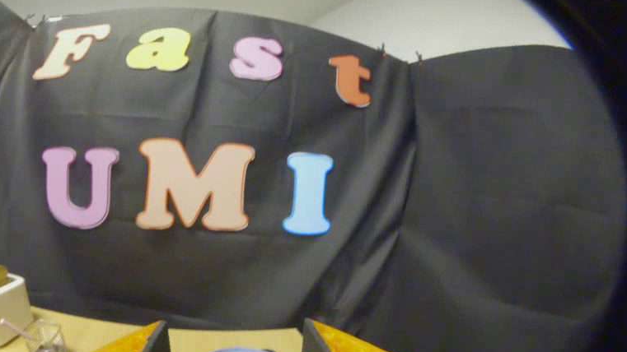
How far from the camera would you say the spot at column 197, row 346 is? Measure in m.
Its depth is about 0.492 m.
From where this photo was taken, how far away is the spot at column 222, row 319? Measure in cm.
73.3 cm.
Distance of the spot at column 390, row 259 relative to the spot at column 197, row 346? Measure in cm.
Looks like 81.9 cm.
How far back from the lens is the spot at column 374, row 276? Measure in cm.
Around 95.7 cm.
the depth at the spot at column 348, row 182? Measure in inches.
The depth is 39.3 in.
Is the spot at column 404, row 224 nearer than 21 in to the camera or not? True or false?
False.
